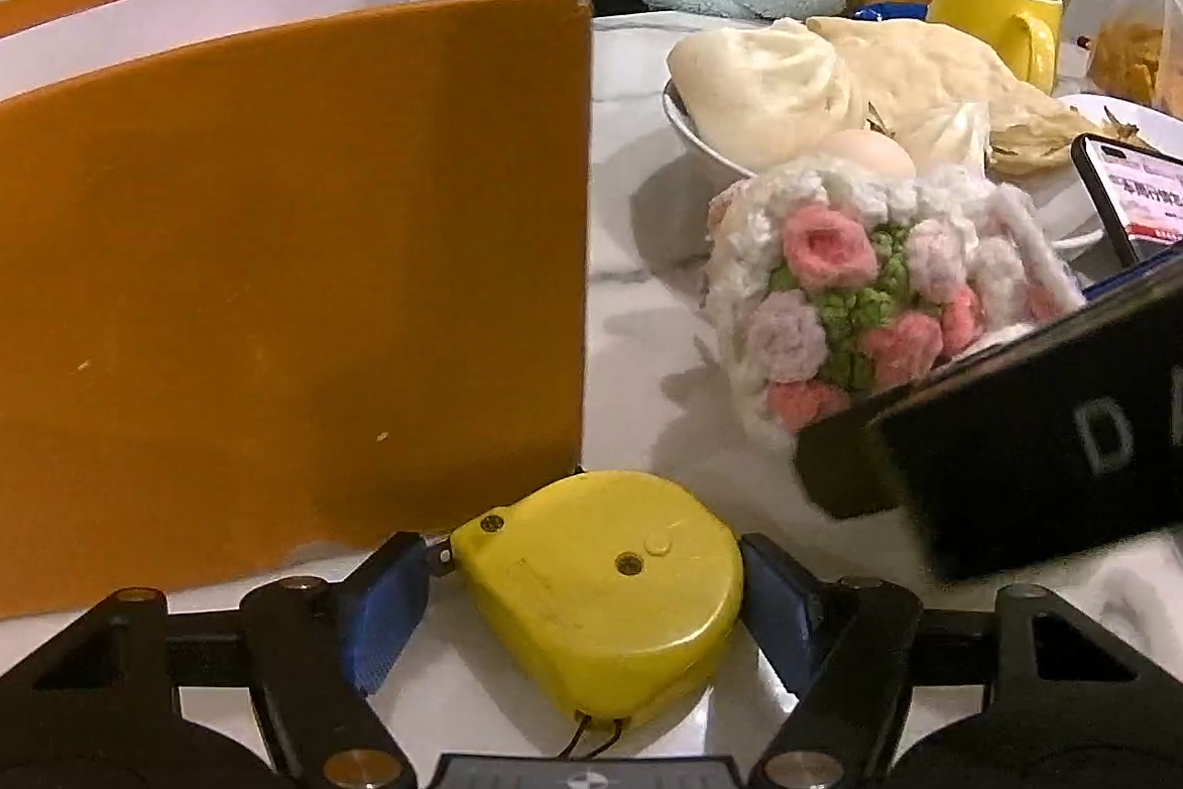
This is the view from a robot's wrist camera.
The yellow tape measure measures 4.8 centimetres across.
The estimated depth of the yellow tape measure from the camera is 13.1 centimetres.
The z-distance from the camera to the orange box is 11.1 centimetres.
